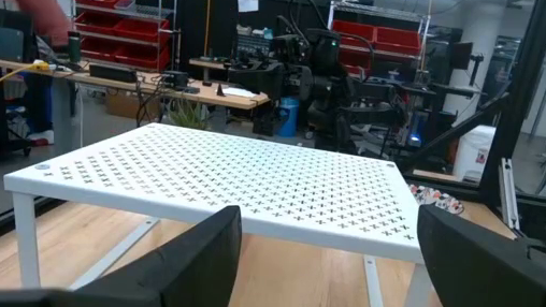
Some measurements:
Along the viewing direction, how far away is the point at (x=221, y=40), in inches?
about 141.7 in

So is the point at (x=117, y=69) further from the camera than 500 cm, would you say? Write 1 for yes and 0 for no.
0

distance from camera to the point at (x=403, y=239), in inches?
about 9.2 in

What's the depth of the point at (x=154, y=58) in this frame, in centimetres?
about 370.5 cm

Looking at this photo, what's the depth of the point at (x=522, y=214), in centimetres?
about 68.9 cm

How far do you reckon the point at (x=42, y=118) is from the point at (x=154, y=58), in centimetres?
about 125.1 cm

